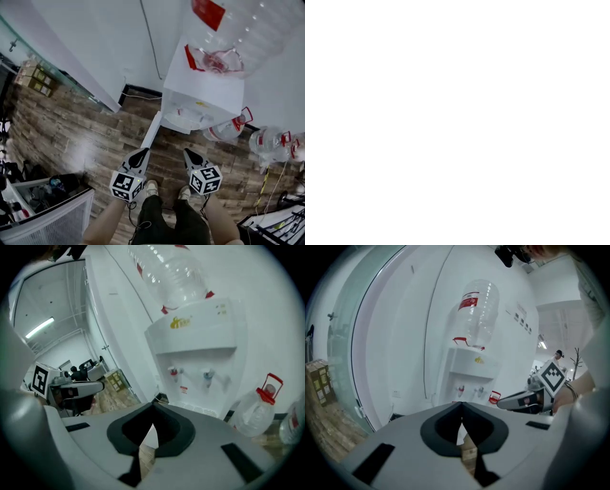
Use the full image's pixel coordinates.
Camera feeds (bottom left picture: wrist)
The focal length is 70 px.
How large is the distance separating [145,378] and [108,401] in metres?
1.294

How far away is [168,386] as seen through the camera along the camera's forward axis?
34.7 centimetres

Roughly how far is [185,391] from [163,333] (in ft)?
0.886

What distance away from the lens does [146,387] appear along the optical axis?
840 mm

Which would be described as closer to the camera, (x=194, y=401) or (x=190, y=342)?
(x=190, y=342)

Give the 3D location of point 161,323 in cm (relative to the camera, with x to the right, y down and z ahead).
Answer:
(2.5, -12.7, 19.1)

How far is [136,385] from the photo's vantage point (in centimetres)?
75.6

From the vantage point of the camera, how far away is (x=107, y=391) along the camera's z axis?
187.4 cm

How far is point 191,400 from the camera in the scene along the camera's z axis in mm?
313

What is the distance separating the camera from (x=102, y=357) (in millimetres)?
3033

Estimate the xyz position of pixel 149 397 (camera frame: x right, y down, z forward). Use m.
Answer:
(-0.047, 0.382, 0.880)

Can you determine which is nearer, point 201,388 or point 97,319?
point 201,388

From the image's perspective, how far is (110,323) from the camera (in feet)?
1.770

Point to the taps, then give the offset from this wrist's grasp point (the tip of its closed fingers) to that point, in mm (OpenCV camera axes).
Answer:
[208, 375], offset (188, -25, 97)

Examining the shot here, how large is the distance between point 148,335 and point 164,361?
0.392ft

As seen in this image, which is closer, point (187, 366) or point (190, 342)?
point (190, 342)

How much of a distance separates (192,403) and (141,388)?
1.925 ft

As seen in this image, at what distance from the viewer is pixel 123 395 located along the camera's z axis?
145.8 cm
